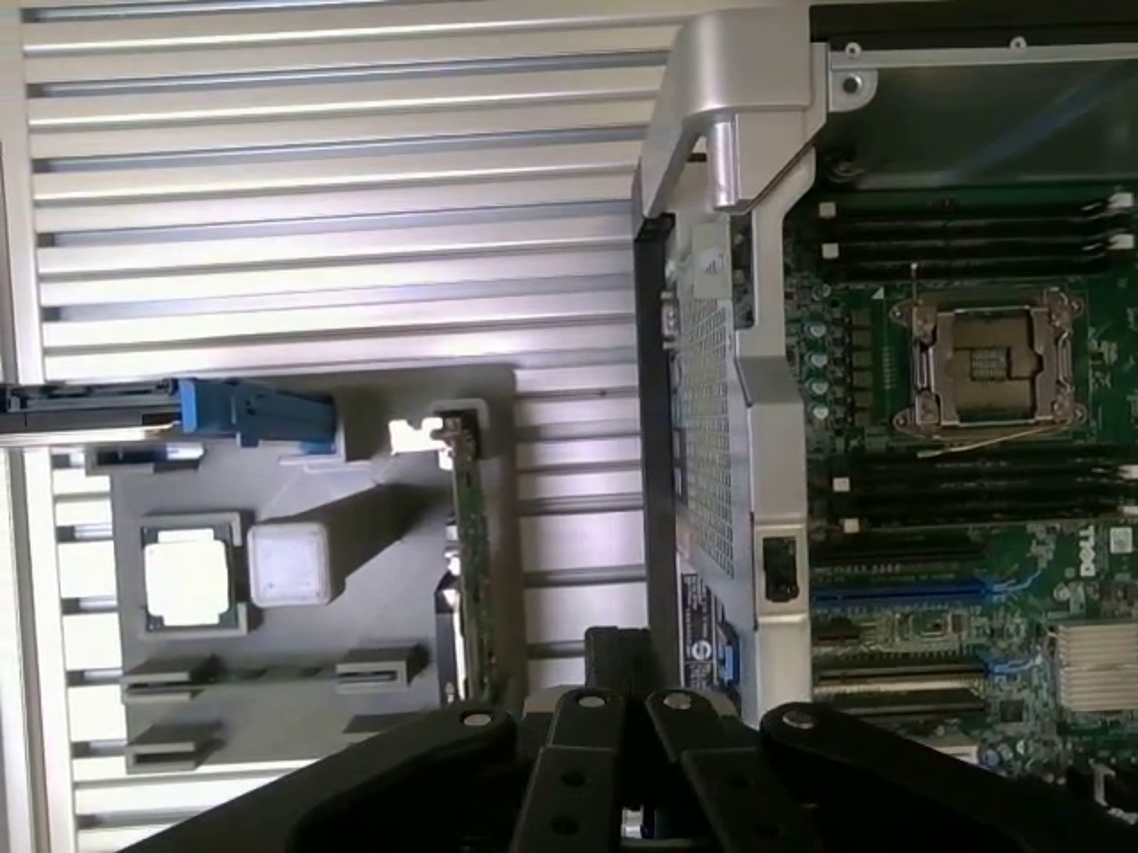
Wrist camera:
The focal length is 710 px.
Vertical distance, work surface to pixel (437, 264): 0 millimeters.
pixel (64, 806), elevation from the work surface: 0 millimeters.
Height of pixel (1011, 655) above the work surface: 21 millimeters.
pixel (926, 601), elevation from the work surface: 22 millimeters.
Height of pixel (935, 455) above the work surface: 26 millimeters.
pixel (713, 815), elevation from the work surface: 300 millimeters.
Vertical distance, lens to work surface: 379 millimeters.
